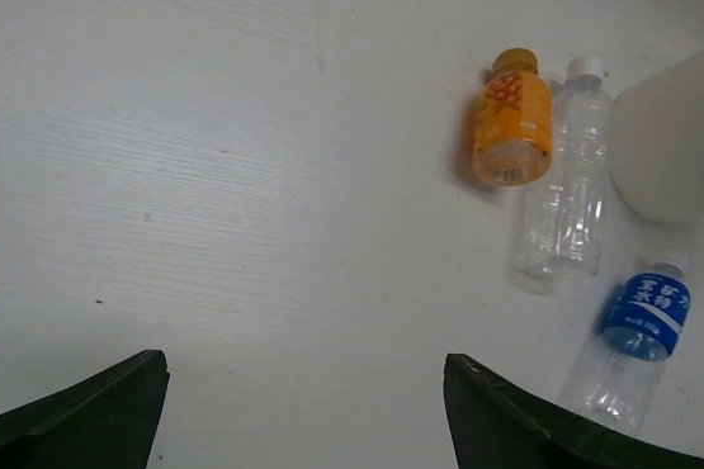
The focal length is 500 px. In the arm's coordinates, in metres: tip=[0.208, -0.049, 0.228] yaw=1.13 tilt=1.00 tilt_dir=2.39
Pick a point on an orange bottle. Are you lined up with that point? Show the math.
Orange bottle: pixel (514, 109)
Where the gripper would land if it went straight down: (178, 343)
Offset right in the image ≈ 0.249 m
Offset up in the image ≈ 0.188 m
Image right, in the arm's axes = (cos(yaw), sin(yaw)) = (cos(1.13), sin(1.13)) = (0.427, 0.904)
Image up, in the arm's axes = (-sin(yaw), cos(yaw)) = (-0.904, 0.427)
Move = offset right · image right + offset up · image up = 0.249 · (0.427, 0.904) + 0.188 · (-0.904, 0.427) = (-0.064, 0.305) m
New position = tip + move = (0.208, -0.049) + (-0.064, 0.305) = (0.144, 0.256) m
Distance to move = √((-0.064)² + 0.305²) = 0.312 m
Lined up (within 0.02 m)? 0.312 ≥ 0.02, so no
